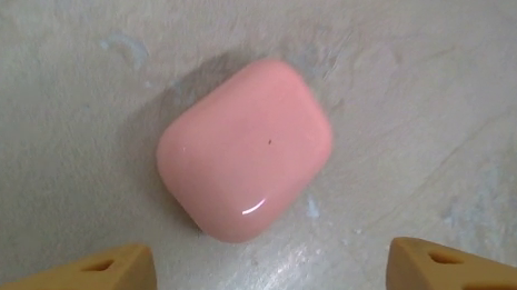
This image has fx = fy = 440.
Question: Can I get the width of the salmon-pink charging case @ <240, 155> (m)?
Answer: about 0.057 m

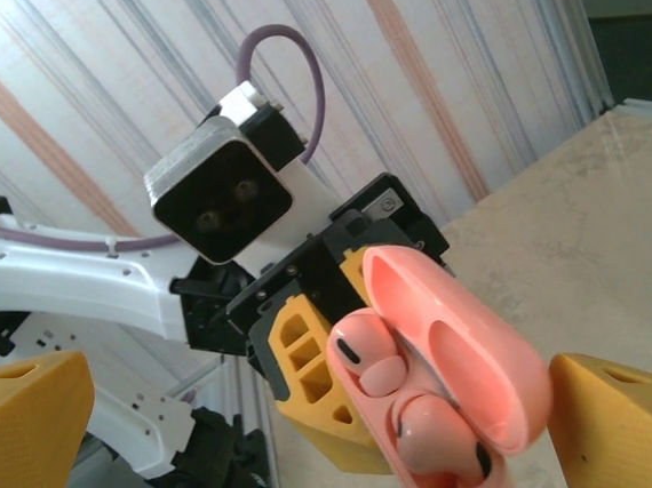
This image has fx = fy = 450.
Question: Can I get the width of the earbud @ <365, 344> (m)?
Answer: about 0.014 m

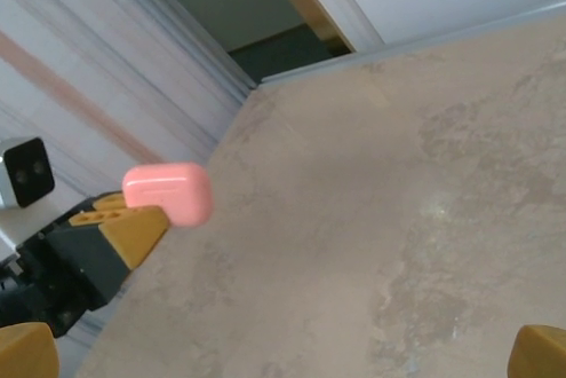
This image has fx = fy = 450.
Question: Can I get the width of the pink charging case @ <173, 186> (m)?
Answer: about 0.034 m

